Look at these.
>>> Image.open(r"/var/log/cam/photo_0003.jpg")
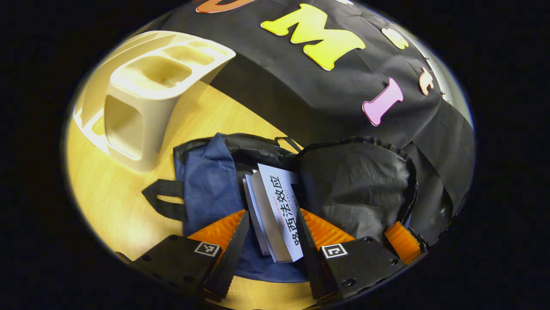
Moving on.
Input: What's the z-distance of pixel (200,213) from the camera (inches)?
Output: 5.9
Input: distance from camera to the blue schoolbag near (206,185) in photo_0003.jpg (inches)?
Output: 7.0
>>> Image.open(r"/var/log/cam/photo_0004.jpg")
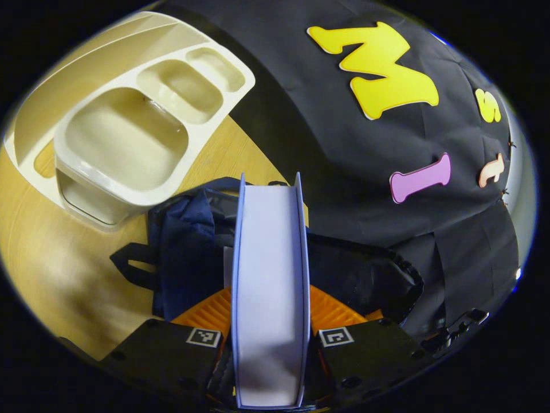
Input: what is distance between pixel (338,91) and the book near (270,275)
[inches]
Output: 18.3
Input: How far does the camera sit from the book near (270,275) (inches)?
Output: 3.9
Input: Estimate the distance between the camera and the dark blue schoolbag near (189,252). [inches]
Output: 8.6
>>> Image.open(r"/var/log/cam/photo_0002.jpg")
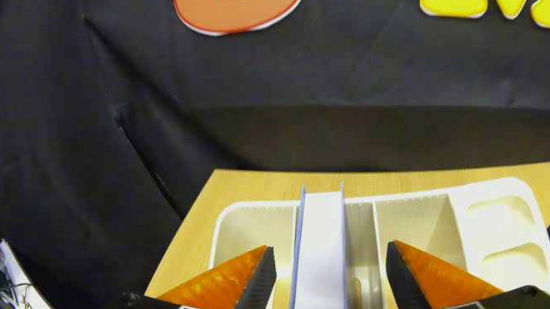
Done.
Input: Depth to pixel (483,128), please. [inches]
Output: 14.2
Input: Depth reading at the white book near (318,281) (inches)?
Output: 5.2
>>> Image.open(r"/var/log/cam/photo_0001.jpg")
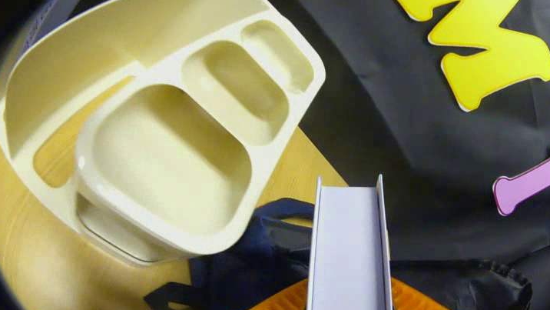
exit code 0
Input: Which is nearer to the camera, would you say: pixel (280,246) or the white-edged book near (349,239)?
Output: white-edged book near (349,239)
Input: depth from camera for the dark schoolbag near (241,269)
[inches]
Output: 8.6
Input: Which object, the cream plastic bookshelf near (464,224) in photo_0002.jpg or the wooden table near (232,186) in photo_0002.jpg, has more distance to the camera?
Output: wooden table
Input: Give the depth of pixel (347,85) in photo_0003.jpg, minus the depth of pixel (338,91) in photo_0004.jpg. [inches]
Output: 2.5
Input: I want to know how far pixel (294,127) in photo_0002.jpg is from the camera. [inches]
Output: 18.8
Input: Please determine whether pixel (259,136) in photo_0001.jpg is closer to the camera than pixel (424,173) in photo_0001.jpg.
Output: Yep.
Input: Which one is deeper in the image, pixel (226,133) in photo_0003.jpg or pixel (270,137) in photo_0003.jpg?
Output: pixel (270,137) in photo_0003.jpg
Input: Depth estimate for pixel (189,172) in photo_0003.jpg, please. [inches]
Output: 6.8
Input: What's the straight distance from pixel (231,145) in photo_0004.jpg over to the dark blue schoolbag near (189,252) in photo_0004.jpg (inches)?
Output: 12.6
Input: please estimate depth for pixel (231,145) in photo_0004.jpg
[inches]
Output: 16.7
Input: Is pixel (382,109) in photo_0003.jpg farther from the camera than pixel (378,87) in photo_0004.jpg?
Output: Yep.
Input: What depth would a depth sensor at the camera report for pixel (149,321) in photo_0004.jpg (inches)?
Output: 2.3
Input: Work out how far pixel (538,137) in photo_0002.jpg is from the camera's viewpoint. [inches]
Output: 12.9
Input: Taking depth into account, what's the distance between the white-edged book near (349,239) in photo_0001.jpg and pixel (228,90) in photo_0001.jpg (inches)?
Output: 5.9
